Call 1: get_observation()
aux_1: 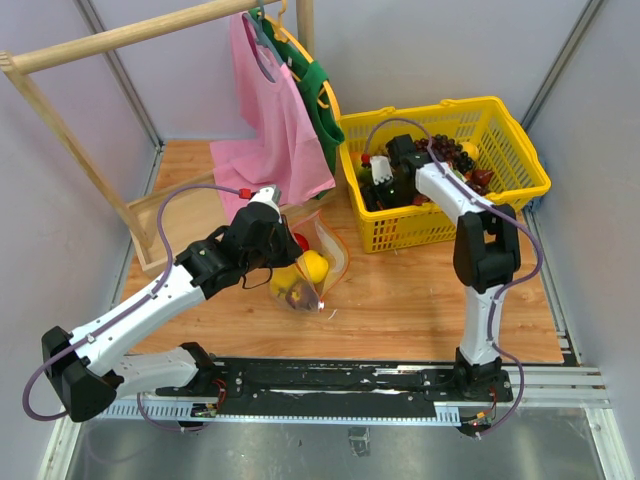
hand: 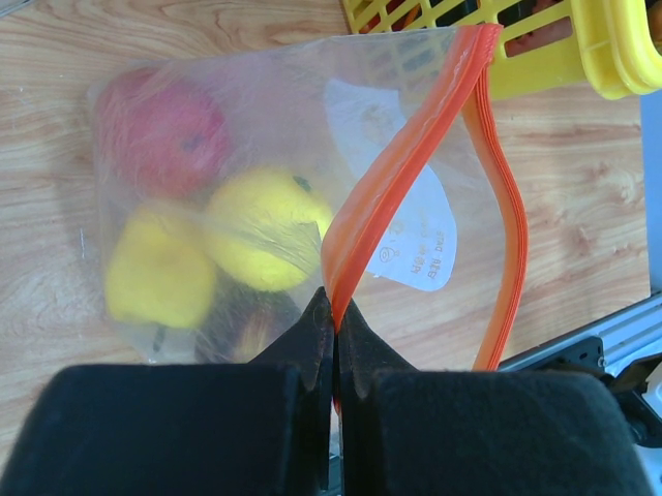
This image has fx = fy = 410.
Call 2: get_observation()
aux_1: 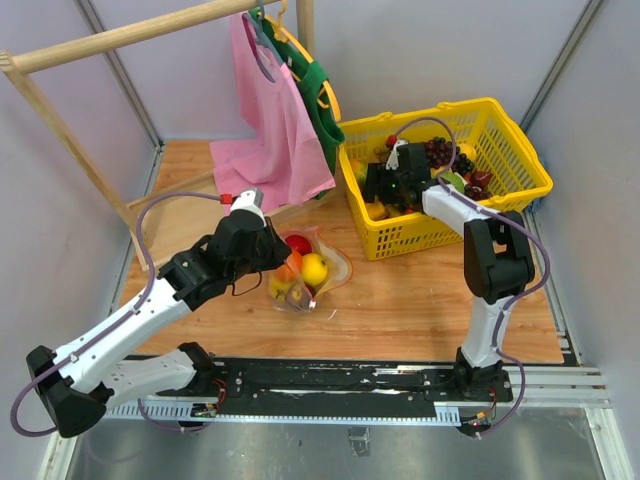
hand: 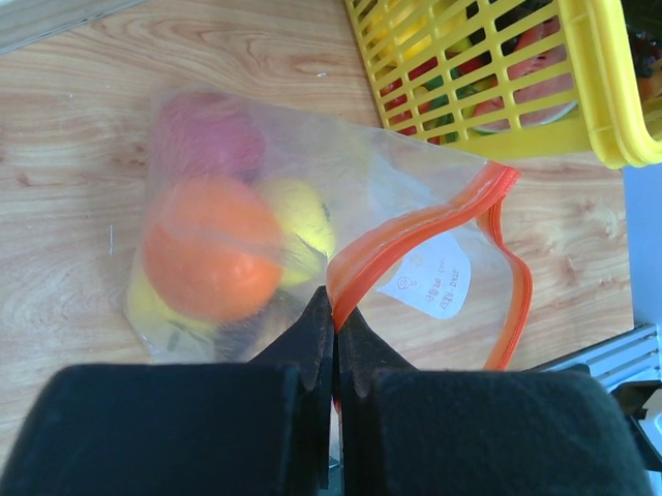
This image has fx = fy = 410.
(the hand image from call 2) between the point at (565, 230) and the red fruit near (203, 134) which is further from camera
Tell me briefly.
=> The point at (565, 230) is further.
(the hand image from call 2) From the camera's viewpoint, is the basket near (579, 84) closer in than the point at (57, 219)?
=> Yes.
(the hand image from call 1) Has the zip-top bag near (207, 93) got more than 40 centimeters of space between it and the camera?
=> No.
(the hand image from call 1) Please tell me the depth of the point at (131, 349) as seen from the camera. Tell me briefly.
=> Its depth is about 29.9 centimeters.
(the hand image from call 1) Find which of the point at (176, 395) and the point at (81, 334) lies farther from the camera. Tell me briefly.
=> The point at (81, 334), I'd say.
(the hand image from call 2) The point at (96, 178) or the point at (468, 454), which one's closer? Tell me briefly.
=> The point at (468, 454).
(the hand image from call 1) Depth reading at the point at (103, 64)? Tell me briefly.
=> About 28.3 centimeters from the camera.
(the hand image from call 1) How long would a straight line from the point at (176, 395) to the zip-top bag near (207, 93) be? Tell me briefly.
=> The distance is about 32.2 centimeters.
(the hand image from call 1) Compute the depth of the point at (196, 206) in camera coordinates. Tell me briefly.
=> About 29.6 centimeters from the camera.
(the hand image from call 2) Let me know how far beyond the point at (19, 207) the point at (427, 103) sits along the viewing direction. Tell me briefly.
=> It's 6.7 centimeters deeper.
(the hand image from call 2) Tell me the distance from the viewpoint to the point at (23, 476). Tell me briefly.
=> 2.9 centimeters from the camera.
